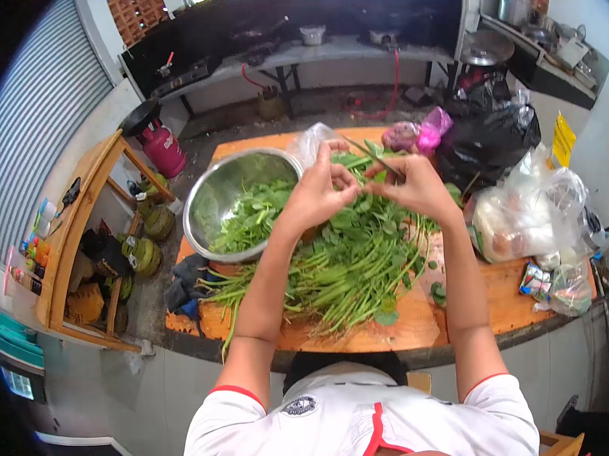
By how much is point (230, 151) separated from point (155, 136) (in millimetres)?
1409

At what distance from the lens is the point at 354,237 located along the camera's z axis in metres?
0.412

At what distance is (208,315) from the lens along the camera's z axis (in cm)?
45.3

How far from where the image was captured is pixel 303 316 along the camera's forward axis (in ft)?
1.247

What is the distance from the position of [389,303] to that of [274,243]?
23.4 cm

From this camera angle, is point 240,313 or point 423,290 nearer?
point 240,313

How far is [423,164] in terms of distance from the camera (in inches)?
10.56

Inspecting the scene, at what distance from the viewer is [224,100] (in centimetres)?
197.6

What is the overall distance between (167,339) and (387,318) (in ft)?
4.406

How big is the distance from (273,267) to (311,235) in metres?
0.213

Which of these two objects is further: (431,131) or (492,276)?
(431,131)

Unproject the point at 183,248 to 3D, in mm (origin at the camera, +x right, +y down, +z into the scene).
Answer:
(-309, 51, 536)

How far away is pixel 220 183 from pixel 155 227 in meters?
1.140

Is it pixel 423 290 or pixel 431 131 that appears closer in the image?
pixel 423 290

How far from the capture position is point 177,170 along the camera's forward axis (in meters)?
1.808

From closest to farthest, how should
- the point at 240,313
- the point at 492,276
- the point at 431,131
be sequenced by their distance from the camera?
the point at 240,313 < the point at 492,276 < the point at 431,131

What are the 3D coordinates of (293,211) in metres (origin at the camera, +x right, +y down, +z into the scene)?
(-0.013, -0.021, 0.292)

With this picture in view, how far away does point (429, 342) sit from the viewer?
1.119 feet

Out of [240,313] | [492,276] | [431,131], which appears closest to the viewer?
[240,313]

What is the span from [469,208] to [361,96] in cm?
172.3

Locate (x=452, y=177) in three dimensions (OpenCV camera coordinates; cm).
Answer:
(33.2, -11.8, 44.6)

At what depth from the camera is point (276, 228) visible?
0.297 metres

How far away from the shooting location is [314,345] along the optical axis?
38.6 cm
